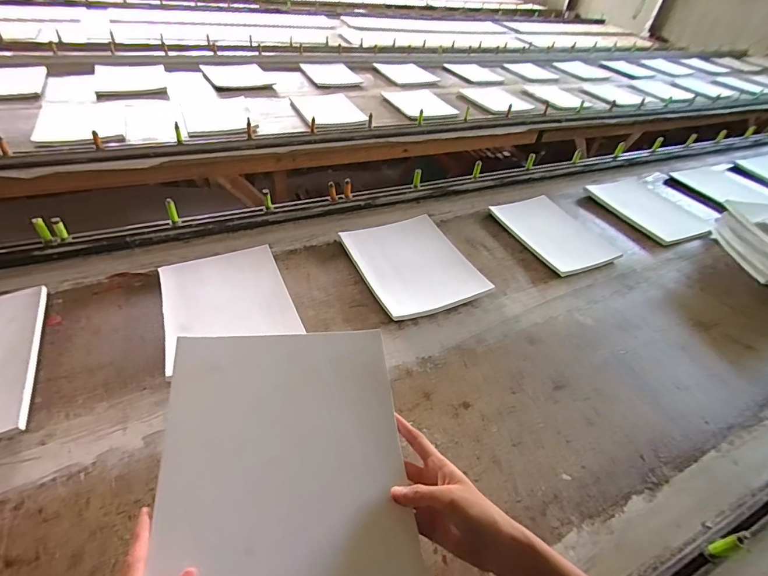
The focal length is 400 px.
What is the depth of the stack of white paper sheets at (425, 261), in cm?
82.3
